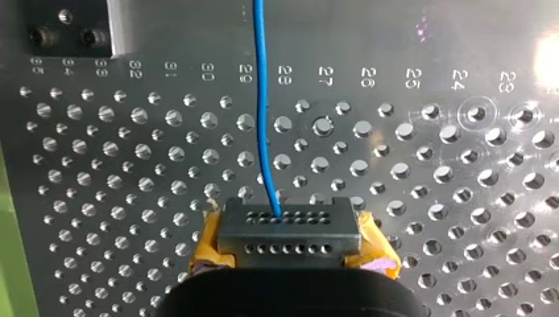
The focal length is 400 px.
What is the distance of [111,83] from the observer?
21.4 centimetres

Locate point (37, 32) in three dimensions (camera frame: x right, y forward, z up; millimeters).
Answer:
(-126, 206, 71)

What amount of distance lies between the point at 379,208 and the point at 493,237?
57mm

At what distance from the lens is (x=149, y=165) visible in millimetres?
226

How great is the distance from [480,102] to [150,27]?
16.2 centimetres

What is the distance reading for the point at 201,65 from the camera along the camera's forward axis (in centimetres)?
20.1

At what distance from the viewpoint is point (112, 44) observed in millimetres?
202

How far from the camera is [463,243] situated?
20.3cm

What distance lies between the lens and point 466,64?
17.6 cm

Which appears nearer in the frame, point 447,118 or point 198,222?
point 447,118

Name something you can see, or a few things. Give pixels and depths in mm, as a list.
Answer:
- table plate (396, 40): 179 mm

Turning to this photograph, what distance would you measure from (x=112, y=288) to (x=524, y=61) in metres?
0.263

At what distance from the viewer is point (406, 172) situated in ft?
0.649

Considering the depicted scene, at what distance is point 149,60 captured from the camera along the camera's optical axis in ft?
0.675

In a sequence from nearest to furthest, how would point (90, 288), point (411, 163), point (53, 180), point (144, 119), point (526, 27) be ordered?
point (526, 27), point (411, 163), point (144, 119), point (53, 180), point (90, 288)

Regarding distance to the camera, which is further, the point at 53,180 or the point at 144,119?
the point at 53,180

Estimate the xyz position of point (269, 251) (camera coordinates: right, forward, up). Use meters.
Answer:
(-0.003, 0.113, -0.023)

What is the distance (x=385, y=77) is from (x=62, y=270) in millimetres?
235
